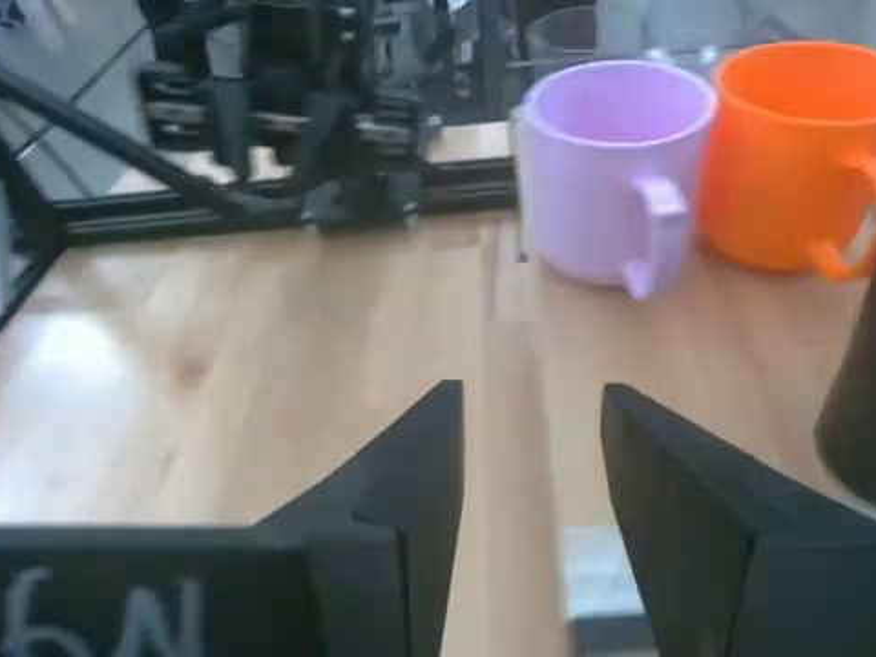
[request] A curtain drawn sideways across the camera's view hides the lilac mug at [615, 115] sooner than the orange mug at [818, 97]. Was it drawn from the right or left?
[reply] left
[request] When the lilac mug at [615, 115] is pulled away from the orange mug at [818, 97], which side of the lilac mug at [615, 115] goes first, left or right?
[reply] left
